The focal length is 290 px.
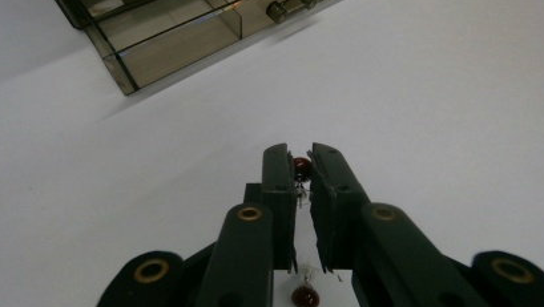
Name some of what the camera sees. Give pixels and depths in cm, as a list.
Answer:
- small handle (291,7): 18.2 cm
- hook (305,295): 12.3 cm
- small dark red bead (301,166): 10.2 cm

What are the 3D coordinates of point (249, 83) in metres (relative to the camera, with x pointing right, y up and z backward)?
(-0.014, 0.043, -0.175)

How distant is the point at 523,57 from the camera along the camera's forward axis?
7.86 inches

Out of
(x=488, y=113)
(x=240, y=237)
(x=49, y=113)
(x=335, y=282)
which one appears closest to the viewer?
(x=240, y=237)

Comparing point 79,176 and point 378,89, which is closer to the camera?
point 79,176

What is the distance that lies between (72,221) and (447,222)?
0.596ft

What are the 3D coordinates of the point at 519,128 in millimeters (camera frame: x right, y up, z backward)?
(149, 15, -173)

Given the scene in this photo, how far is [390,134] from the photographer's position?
16.5 centimetres

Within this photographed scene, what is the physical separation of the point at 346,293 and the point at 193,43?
15.1 cm

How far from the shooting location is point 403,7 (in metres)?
0.215

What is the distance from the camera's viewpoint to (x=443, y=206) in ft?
0.488

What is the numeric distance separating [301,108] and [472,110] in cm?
10.7

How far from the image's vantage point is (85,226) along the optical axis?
133mm

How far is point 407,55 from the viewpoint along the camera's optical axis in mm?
194

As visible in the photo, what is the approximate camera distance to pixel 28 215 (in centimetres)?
13.3

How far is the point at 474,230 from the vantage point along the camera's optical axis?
0.144 metres

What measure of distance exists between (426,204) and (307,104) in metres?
0.083

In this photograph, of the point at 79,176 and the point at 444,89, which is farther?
the point at 444,89
